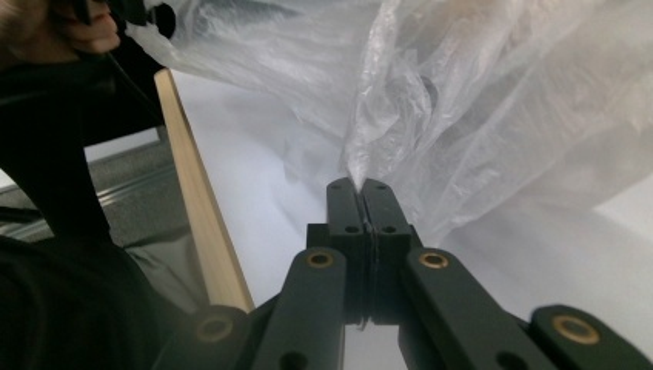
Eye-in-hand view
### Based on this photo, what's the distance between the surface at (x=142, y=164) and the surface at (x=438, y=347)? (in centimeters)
About 169.4 centimeters.

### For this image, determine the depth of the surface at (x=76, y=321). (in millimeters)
About 240 millimeters.

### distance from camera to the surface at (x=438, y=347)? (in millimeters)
About 53 millimeters.

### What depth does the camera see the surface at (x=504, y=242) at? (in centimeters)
About 22.8 centimeters.

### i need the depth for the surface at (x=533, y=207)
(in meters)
About 0.246 meters.

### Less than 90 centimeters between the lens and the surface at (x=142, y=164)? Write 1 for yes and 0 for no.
0

